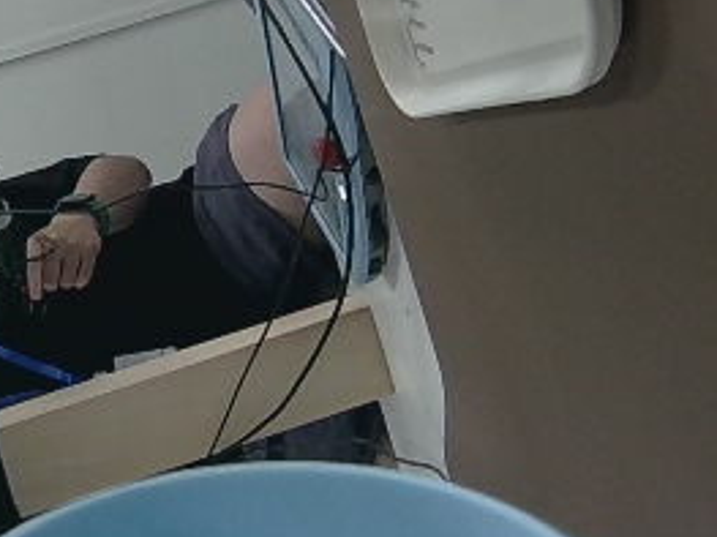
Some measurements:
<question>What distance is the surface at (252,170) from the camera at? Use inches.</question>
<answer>56.7 in</answer>
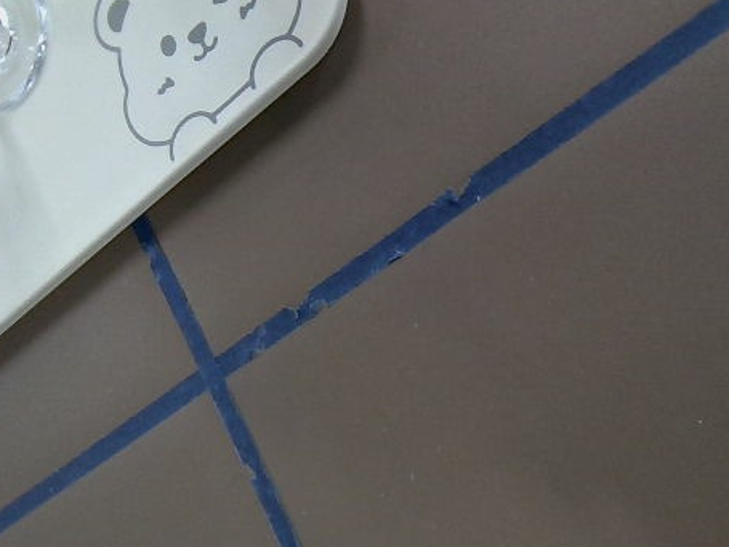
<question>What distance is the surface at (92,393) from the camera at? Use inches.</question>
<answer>13.9 in</answer>
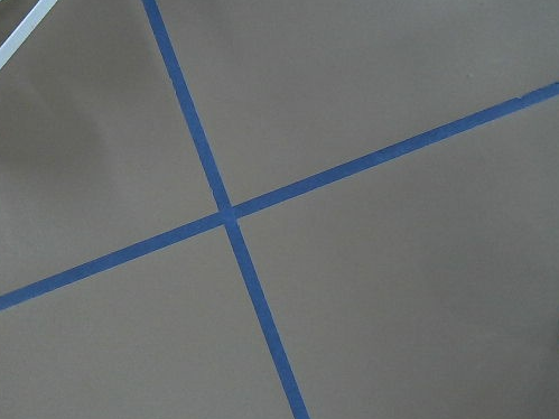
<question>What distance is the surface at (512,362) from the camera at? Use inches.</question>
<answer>14.3 in</answer>
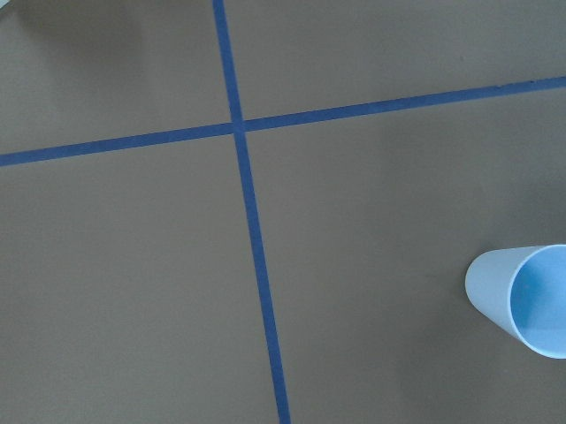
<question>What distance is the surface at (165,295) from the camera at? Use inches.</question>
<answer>13.8 in</answer>
